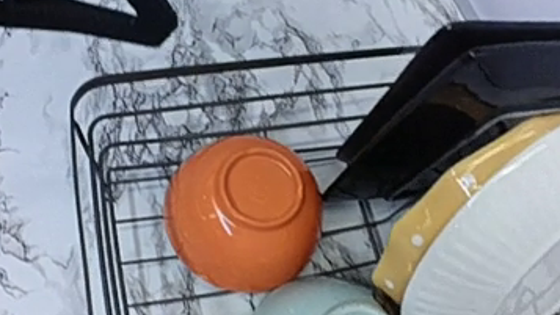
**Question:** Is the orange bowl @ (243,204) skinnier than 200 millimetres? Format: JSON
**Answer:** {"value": true}

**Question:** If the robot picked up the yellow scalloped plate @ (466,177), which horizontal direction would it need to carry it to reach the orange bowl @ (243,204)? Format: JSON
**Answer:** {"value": "left"}

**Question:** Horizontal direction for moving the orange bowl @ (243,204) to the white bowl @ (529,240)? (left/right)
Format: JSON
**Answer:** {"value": "right"}

